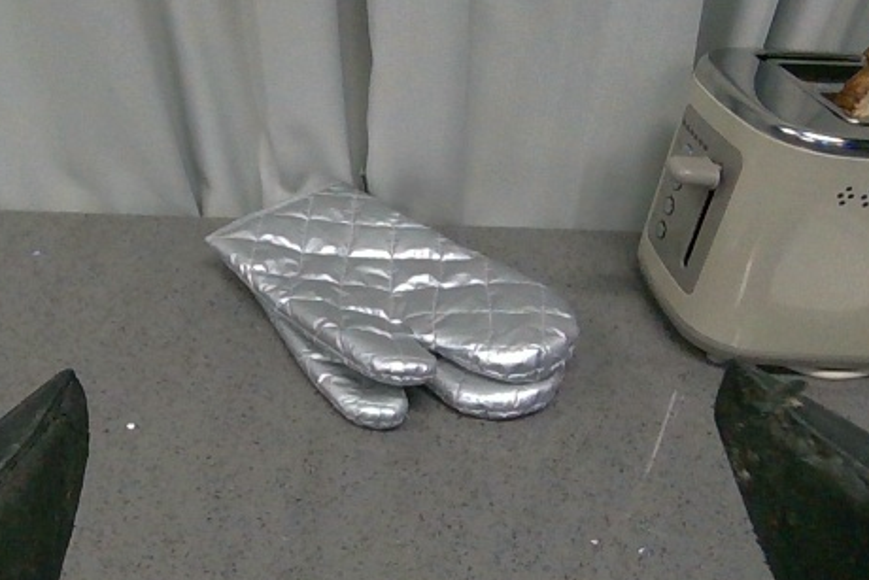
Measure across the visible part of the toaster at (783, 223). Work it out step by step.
True span ~ 22.3 cm
Edges: (783, 53), (783, 365)
Span in the image = 365 - 53 = 312 px
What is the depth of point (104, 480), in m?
0.441
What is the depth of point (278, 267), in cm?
57.4
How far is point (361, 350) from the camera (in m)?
0.476
